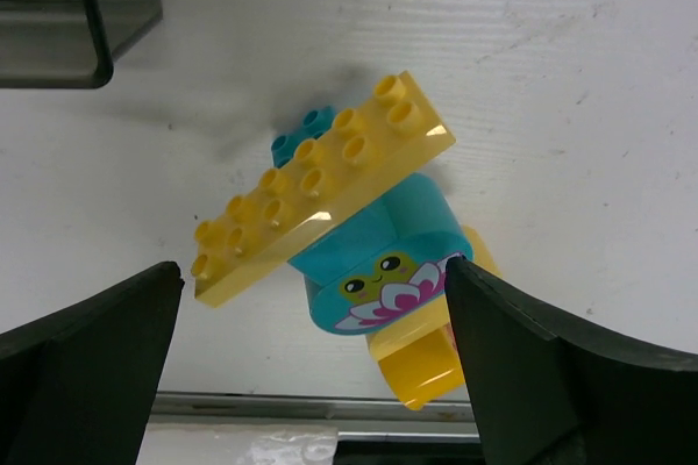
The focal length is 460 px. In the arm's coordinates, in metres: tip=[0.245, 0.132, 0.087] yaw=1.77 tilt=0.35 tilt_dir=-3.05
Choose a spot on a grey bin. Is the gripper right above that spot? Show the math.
Grey bin: at (58, 20)
Going straight down, the gripper lands at: (311, 261)
Gap right in the picture: about -0.088 m
Gap up in the picture: about 0.070 m
Picture right, in the arm's axes = (cos(yaw), sin(yaw)) = (cos(1.77), sin(1.77)) = (-0.198, 0.980)
Picture up, in the arm's axes = (-sin(yaw), cos(yaw)) = (-0.980, -0.198)
Move = gap right * picture right + gap up * picture up = -0.088 * (-0.198, 0.980) + 0.070 * (-0.980, -0.198) = (-0.051, -0.100) m
Target = tip + move = (0.245, 0.132) + (-0.051, -0.100) = (0.194, 0.032) m
Distance to move = sqrt((-0.051)^2 + (-0.100)^2) = 0.112 m
Lined up (within 0.02 m)? 0.112 >= 0.02, so no
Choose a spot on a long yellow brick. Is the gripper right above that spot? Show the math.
Long yellow brick: at (327, 188)
Going straight down, the gripper lands at: (311, 261)
Gap right in the picture: about 0.006 m
Gap up in the picture: about 0.028 m
Picture right, in the arm's axes = (cos(yaw), sin(yaw)) = (cos(1.77), sin(1.77)) = (-0.198, 0.980)
Picture up, in the arm's axes = (-sin(yaw), cos(yaw)) = (-0.980, -0.198)
Move = gap right * picture right + gap up * picture up = 0.006 * (-0.198, 0.980) + 0.028 * (-0.980, -0.198) = (-0.029, 0.000) m
Target = tip + move = (0.245, 0.132) + (-0.029, 0.000) = (0.216, 0.132) m
Distance to move = sqrt((-0.029)^2 + 0.000^2) = 0.029 m
Lined up (within 0.02 m)? 0.029 >= 0.02, so no
